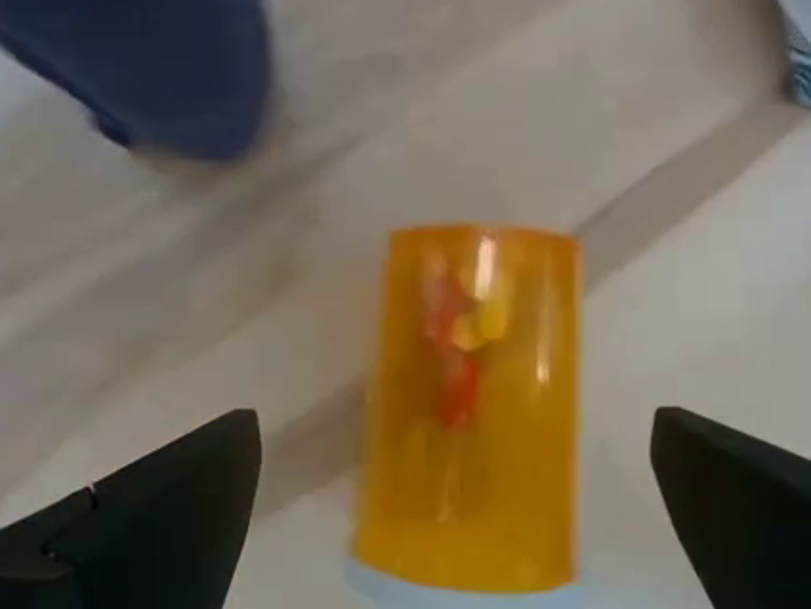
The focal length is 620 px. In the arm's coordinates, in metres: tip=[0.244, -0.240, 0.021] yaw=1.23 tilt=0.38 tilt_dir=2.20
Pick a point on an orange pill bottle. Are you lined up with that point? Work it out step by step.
Orange pill bottle: pixel (468, 407)
Where the gripper would land: (437, 413)
Gap right in the picture ≈ 0.006 m
Gap up in the picture ≈ 0.001 m
Picture right, in the arm's axes = (cos(yaw), sin(yaw)) = (cos(1.23), sin(1.23)) = (0.334, 0.942)
Picture up, in the arm's axes = (-sin(yaw), cos(yaw)) = (-0.942, 0.334)
Move = gap right × picture right + gap up × picture up = 0.006 × (0.334, 0.942) + 0.001 × (-0.942, 0.334) = (0.001, 0.006) m
Goal = tip + move = (0.244, -0.240) + (0.001, 0.006) = (0.245, -0.234) m
Distance to move = √(0.001² + 0.006²) = 0.006 m
Lined up (within 0.02 m)? 0.006 < 0.02, so yes
